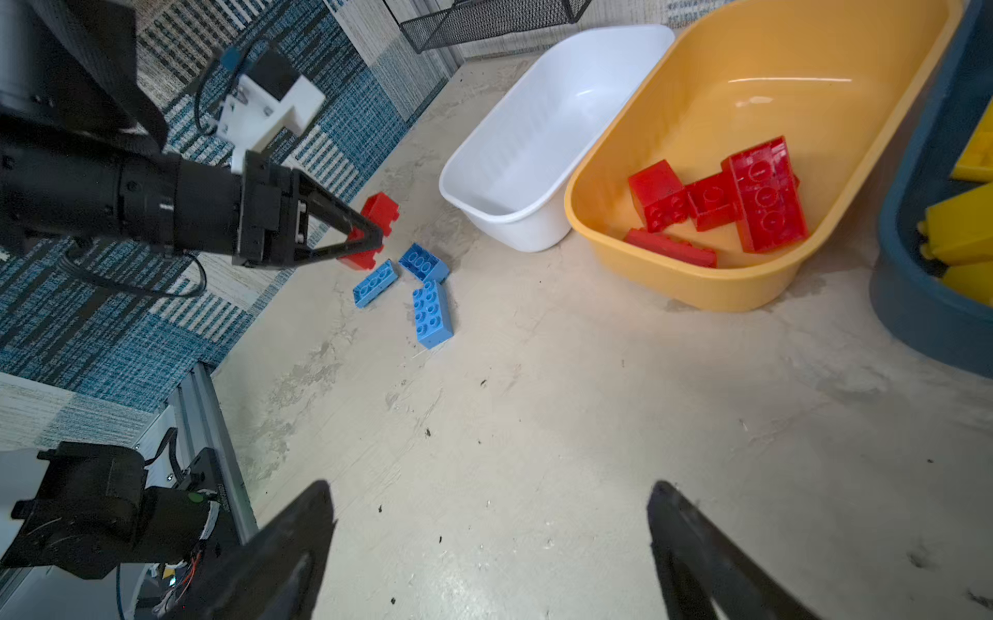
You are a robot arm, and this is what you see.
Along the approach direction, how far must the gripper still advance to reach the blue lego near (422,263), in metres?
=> 0.32 metres
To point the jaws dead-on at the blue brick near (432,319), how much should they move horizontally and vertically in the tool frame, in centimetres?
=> left: 5 centimetres and down: 8 centimetres
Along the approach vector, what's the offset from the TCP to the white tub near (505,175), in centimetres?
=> 40 centimetres
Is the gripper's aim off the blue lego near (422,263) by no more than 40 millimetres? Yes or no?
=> no
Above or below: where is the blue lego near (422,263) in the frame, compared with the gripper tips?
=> above
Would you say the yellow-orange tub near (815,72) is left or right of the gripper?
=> right
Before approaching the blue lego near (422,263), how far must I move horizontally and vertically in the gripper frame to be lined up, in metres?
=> left: 0.07 metres and down: 0.05 metres
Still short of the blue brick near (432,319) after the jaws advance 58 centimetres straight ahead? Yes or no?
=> no
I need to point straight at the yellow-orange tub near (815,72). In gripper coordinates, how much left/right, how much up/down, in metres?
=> right: 0.27 metres and up: 0.12 metres
